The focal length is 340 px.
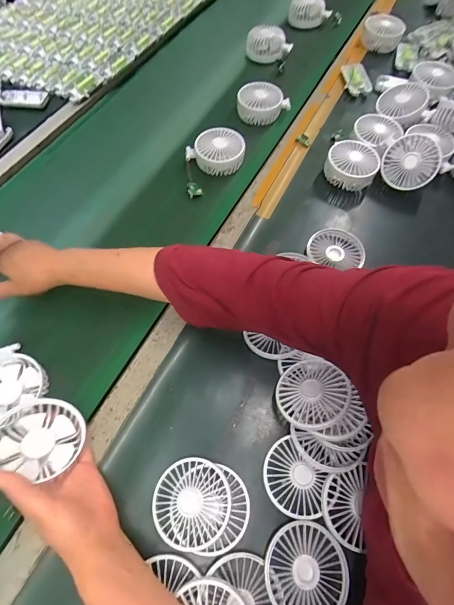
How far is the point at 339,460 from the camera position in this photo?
1.306 ft

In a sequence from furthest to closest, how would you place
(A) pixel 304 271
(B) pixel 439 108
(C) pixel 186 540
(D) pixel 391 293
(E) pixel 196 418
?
(B) pixel 439 108 → (E) pixel 196 418 → (C) pixel 186 540 → (A) pixel 304 271 → (D) pixel 391 293

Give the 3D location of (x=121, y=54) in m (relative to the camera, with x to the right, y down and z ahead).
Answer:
(-0.235, -0.553, 0.752)

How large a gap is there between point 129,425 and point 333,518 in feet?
0.833

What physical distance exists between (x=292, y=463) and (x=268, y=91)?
0.645m

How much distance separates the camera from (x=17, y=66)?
743 mm

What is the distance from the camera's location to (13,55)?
0.766m

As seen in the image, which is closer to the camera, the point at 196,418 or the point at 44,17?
the point at 196,418

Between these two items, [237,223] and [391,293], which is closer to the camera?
[391,293]

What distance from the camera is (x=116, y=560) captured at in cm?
32.2

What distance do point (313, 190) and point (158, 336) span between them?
362 mm

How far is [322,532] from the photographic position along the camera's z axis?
14.84 inches

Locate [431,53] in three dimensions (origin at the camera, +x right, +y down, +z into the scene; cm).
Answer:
(42.4, -51.6, 70.1)

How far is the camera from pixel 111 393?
44.1 centimetres

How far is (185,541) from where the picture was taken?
1.191 ft

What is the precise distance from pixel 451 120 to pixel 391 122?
95 mm

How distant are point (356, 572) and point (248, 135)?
0.710 metres

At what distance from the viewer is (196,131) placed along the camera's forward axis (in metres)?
0.934

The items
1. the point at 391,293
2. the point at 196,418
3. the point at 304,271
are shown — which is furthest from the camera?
the point at 196,418

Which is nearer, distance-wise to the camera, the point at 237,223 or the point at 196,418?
the point at 196,418

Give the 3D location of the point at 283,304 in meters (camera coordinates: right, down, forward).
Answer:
(0.055, 0.002, 0.331)

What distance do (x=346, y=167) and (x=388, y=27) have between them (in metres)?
0.430

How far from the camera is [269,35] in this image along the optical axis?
2.394 ft
